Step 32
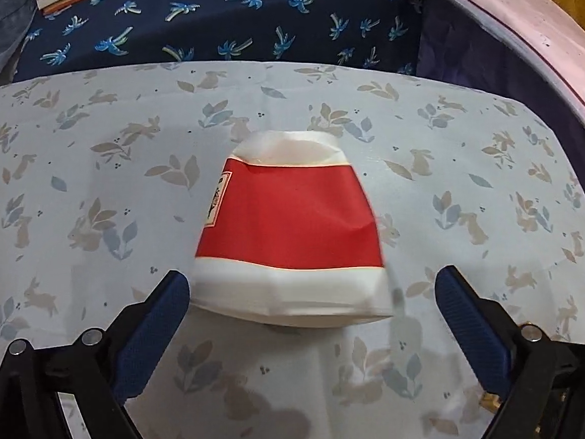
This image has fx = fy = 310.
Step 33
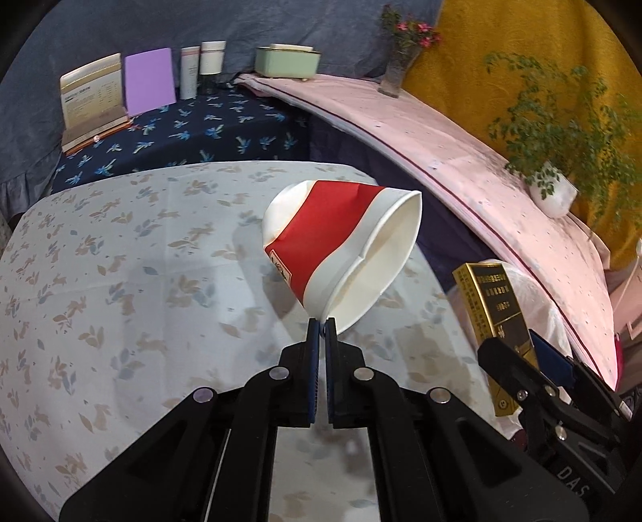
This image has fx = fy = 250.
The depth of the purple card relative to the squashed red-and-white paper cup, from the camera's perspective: farther.
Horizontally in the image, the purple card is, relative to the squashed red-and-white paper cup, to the left.
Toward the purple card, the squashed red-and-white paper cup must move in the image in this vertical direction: up.
